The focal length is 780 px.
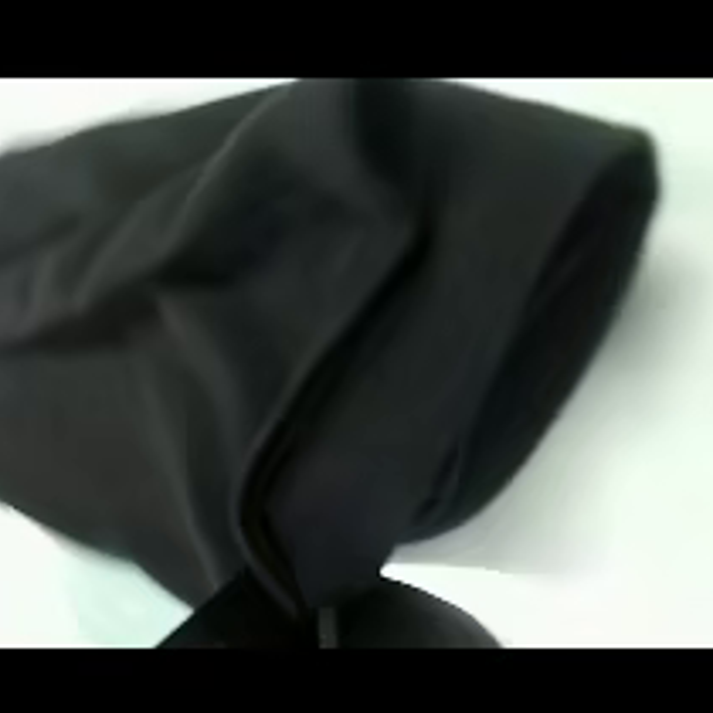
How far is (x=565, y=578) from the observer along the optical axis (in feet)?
0.631

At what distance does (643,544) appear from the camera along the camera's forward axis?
175 millimetres

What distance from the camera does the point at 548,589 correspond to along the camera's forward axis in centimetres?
19.7

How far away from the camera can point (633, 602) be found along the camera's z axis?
18.2 centimetres

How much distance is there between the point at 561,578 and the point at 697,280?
0.083m

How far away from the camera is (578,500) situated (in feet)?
0.597

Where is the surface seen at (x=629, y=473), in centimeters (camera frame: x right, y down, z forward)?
(5.9, 2.5, 17.1)

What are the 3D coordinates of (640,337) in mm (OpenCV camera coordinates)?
(55, -3, 158)

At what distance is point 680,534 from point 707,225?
66 millimetres

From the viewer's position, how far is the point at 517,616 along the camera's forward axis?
0.680 feet

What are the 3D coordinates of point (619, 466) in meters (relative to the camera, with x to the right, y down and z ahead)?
(0.057, 0.024, 0.172)

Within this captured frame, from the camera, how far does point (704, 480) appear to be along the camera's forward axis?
6.34 inches

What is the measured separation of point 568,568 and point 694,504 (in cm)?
3.8

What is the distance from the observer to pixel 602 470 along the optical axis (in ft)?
0.575

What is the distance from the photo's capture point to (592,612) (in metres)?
0.191

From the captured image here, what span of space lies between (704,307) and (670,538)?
0.171 ft
